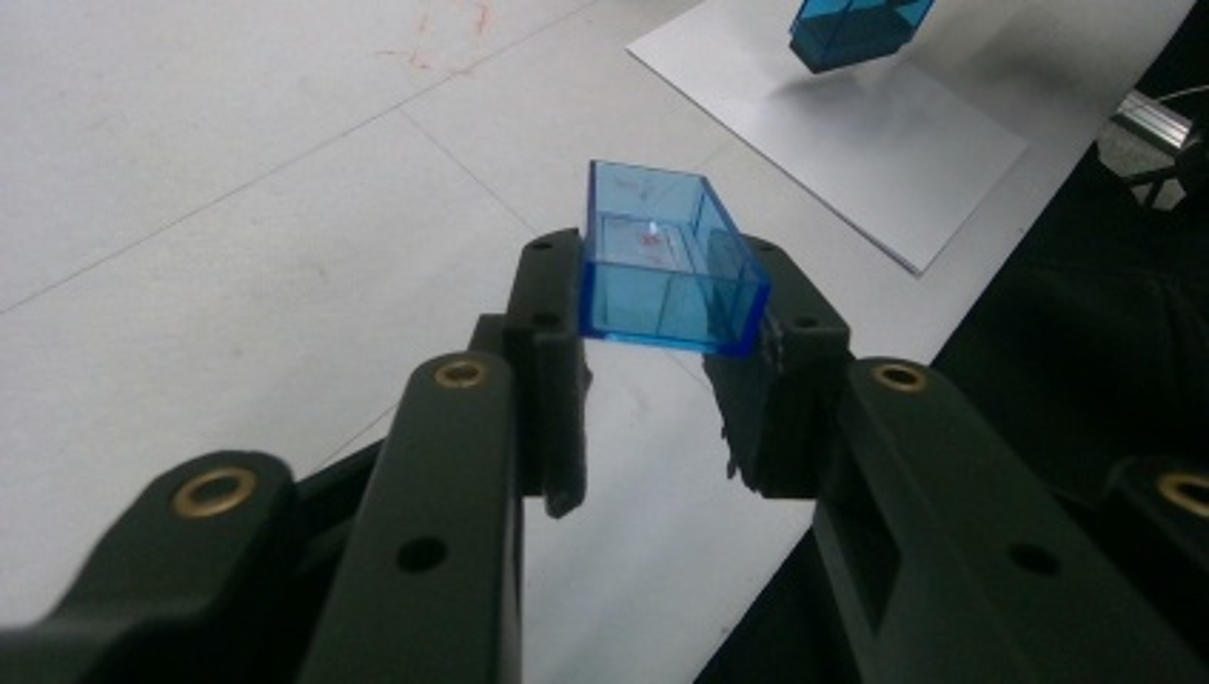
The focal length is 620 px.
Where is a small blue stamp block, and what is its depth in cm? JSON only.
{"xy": [674, 272], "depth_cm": 9.2}
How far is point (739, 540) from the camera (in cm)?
17.4
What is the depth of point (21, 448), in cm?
15.4
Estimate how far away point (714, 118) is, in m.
0.249
